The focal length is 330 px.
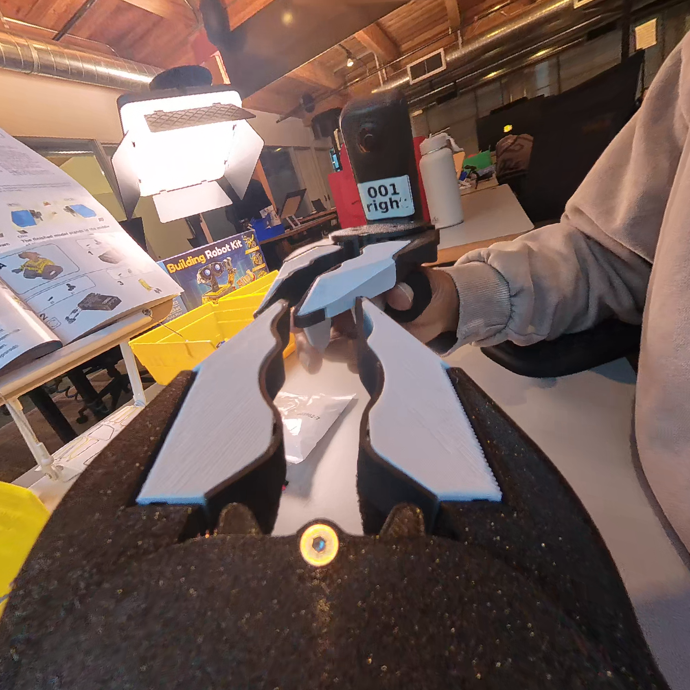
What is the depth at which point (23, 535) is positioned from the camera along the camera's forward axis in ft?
0.882

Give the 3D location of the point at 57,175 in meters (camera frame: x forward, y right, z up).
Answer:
(0.479, -0.448, 0.263)

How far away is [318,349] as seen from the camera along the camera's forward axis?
0.206 metres

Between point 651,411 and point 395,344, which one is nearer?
point 395,344

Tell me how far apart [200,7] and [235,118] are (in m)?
4.146

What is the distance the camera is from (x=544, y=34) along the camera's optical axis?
193.81 inches

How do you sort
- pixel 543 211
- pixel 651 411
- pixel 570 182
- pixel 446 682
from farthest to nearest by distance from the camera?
1. pixel 543 211
2. pixel 570 182
3. pixel 651 411
4. pixel 446 682

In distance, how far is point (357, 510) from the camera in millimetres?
268

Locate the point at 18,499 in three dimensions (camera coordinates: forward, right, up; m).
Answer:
(0.239, -0.249, -0.117)

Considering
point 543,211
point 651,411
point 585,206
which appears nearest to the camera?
point 651,411

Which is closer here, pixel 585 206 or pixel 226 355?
pixel 226 355

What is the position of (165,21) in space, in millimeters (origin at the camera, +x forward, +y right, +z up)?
(3349, -1944, 3481)

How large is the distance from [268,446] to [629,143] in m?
0.384

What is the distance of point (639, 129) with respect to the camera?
266mm

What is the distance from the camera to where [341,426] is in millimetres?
370

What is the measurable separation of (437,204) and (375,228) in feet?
2.665

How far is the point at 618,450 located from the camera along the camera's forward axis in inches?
10.04

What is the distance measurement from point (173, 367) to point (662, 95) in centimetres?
66.4

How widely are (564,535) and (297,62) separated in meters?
4.820

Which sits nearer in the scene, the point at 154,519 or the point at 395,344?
the point at 154,519

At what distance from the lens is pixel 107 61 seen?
290.0 centimetres

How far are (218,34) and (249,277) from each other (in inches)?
159.92

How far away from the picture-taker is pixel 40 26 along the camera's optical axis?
9.642 feet
